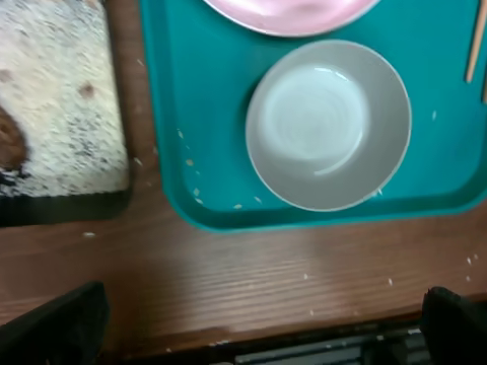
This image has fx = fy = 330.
Along the tool axis, the round plate at <330, 122> sits beyond the tool tip by 19.9 cm.
With respect to the gripper tips, the lateral displacement of the round plate at <330, 122> is 5.3 cm to the right.
